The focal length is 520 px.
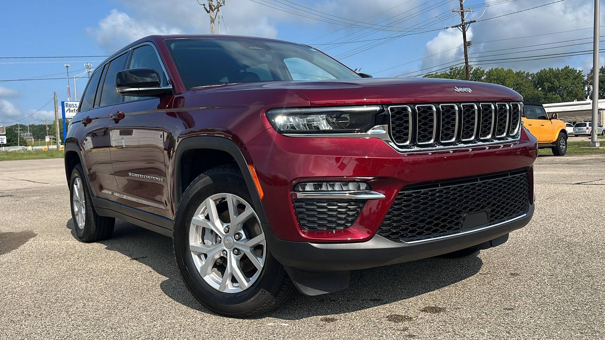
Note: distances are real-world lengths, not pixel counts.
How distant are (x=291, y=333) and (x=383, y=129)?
3.72ft

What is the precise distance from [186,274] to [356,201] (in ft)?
4.01

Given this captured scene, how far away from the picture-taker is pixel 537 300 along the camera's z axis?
9.79ft

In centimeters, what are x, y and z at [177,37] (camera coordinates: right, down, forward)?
(-96, -102, 400)

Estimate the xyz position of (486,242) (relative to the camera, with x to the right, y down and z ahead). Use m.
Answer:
(1.15, 0.45, 3.26)

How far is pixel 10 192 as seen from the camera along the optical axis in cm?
1033

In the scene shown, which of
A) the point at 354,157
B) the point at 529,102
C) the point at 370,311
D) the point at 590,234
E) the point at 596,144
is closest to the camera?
the point at 354,157

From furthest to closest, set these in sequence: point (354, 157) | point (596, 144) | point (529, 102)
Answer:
point (596, 144), point (529, 102), point (354, 157)

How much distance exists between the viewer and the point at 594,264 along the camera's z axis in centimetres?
370

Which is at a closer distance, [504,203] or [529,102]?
[504,203]

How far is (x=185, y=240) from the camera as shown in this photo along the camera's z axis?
3.11 meters

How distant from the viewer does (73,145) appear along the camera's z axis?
527cm

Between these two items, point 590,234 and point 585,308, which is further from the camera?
point 590,234

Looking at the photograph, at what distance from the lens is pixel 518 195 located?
316 cm

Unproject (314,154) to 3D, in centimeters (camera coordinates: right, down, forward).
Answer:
(6, -7, 247)

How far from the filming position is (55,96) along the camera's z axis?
58750 millimetres

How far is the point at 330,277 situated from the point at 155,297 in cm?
130

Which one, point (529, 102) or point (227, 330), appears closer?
point (227, 330)

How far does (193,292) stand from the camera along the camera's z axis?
307cm

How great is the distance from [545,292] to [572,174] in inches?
305

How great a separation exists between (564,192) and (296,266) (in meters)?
6.03

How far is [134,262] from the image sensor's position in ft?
14.1

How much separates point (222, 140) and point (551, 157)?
15.6 m
